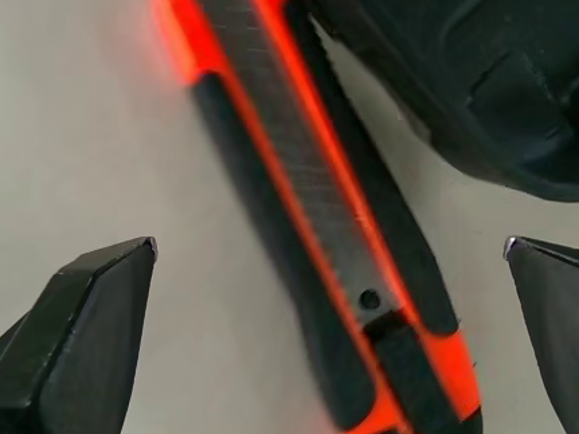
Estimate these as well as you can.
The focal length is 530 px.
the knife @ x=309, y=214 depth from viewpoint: 11.7 centimeters
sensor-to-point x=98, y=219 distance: 11.5 centimeters
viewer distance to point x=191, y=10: 11.1 centimeters
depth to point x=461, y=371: 12.4 centimeters
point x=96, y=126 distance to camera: 11.6 centimeters
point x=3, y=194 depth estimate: 11.2 centimeters
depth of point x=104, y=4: 11.6 centimeters
